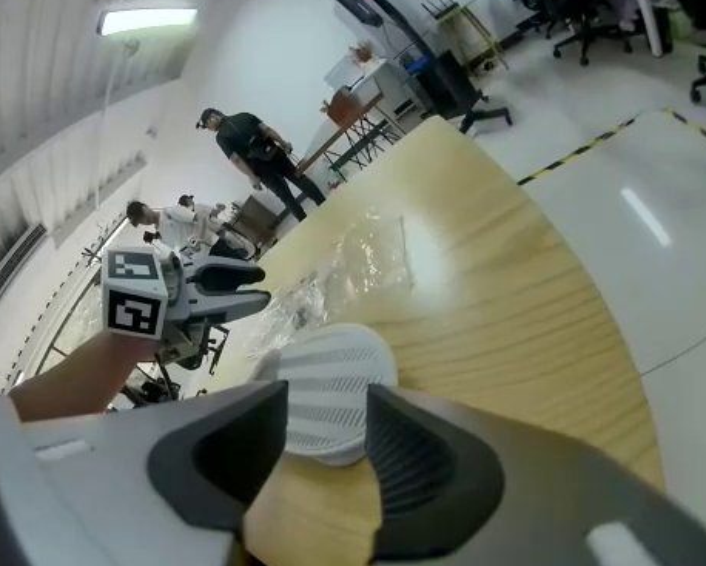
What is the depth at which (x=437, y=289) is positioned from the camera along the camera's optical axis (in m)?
0.20

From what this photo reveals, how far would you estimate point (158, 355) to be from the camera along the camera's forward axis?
224mm

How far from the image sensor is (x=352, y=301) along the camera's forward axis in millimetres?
280

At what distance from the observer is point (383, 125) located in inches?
113.94

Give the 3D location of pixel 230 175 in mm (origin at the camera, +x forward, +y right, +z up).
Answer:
(3635, -2208, 1966)

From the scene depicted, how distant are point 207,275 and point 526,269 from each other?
0.35m

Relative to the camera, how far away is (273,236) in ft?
14.20

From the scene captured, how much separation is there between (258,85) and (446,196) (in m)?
3.77

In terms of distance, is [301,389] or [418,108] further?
[418,108]

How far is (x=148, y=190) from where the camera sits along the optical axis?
3860mm

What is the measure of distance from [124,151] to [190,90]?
5.364 ft

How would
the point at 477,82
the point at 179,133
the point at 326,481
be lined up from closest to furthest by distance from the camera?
1. the point at 326,481
2. the point at 477,82
3. the point at 179,133

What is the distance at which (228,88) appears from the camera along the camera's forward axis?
2489 millimetres

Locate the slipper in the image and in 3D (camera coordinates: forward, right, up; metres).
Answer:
[322, 386], at (0.202, -0.026, -0.094)

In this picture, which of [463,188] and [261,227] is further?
[261,227]

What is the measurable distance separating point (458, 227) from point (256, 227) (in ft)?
14.98

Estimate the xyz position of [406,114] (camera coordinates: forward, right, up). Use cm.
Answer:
(270.6, 76.6, 225.2)

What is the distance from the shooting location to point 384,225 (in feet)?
1.03
